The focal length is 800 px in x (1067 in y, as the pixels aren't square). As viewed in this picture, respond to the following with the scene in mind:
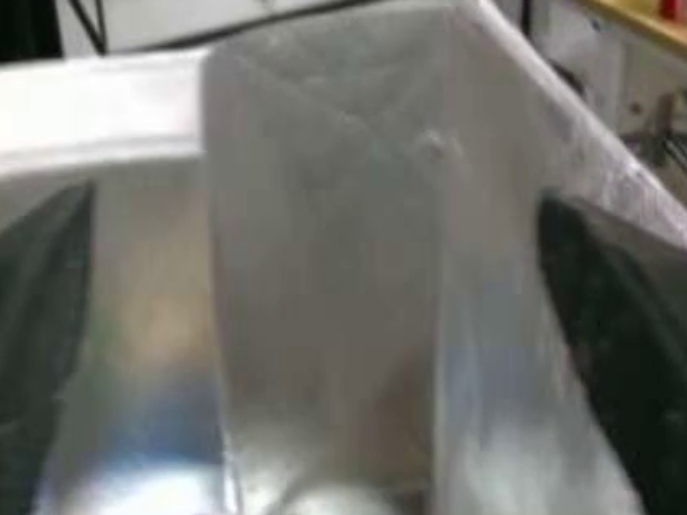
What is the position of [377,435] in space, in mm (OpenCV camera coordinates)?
(15, 65, 399)

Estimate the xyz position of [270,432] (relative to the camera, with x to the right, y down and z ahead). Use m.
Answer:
(-0.036, 0.064, 0.390)

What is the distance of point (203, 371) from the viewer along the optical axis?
37.3cm

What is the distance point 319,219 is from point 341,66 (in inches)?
2.07

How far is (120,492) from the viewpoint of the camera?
0.392m

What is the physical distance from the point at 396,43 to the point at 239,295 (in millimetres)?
109

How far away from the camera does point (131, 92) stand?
320 millimetres

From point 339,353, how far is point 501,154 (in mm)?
107

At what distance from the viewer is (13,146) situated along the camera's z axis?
11.98 inches

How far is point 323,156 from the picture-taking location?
0.341 meters

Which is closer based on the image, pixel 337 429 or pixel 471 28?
pixel 471 28

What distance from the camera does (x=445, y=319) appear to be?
37.7 centimetres

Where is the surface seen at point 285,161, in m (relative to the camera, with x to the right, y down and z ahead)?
(-0.025, -0.031, 0.338)

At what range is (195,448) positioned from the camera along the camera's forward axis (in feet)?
1.274

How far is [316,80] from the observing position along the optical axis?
329 mm

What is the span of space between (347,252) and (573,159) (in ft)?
0.368

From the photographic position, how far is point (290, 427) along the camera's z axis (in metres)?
0.391

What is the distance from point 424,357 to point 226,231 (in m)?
0.106

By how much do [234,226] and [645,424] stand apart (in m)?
0.258
